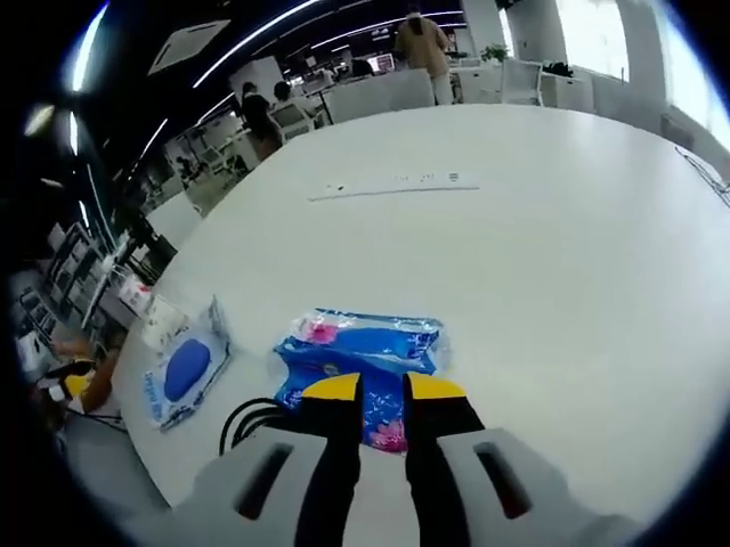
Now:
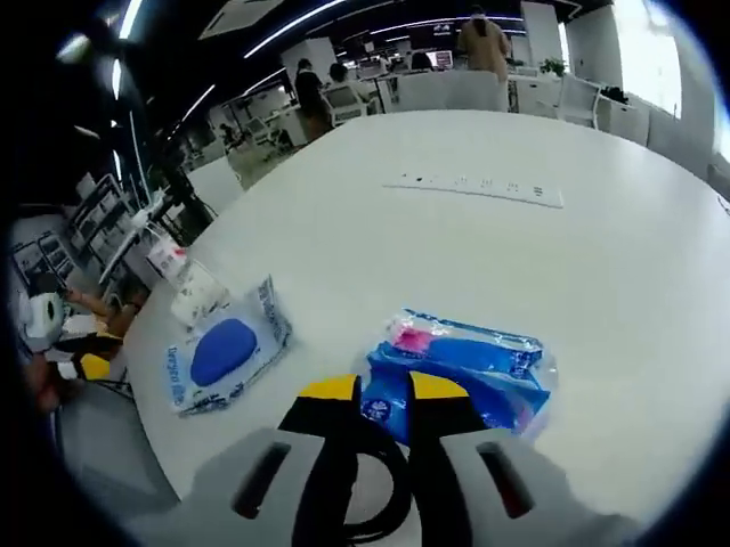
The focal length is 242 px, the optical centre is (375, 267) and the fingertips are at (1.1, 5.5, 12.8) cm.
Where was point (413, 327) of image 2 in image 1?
[323, 323]
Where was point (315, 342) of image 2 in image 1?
[251, 347]
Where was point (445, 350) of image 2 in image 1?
[348, 340]
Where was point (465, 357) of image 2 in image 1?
[365, 344]
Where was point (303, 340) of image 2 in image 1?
[242, 346]
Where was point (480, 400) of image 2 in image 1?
[372, 382]
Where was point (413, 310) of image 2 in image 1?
[323, 308]
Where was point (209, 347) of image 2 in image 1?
[175, 366]
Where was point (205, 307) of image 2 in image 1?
[170, 333]
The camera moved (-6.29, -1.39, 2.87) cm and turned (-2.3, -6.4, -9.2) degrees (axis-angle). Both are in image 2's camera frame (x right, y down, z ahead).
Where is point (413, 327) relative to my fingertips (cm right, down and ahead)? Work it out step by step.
Same point in image 1: (323, 323)
Lens distortion: small
Without the rotation = (323, 323) rotated by (2.3, 6.4, 9.2) degrees = (344, 305)
Parallax in x = 344 - 413 = -69 px
Pixels from centre = 344 - 375 = -31 px
Depth = (focal length * move right - pixels from centre * move ahead) / parallax = (242 * (-6.29) - (-31) * 2.87) / (-69) = (-1522.18 - (-88.97)) / (-69) = -1433.21 / (-69) = 20.8 cm
Right of the camera: about 3.4 cm
Down from the camera: about 5.3 cm
From the fingertips = (right, down, depth) - fingertips = (3.4, 5.3, 20.8) - (1.1, 5.5, 12.8) = (2.3, -0.2, 8.0) cm
Between the fingers? no
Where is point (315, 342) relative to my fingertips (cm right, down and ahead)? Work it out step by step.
Same point in image 1: (251, 347)
Lens distortion: too large to triangulate
Depth by eye: about 22.6 cm
Right of the camera: about -5.9 cm
Down from the camera: about 7.5 cm
From the fingertips = (right, down, depth) - fingertips = (-5.9, 7.5, 22.6) - (1.1, 5.5, 12.8) = (-7.0, 2.0, 9.8) cm
Between the fingers? no
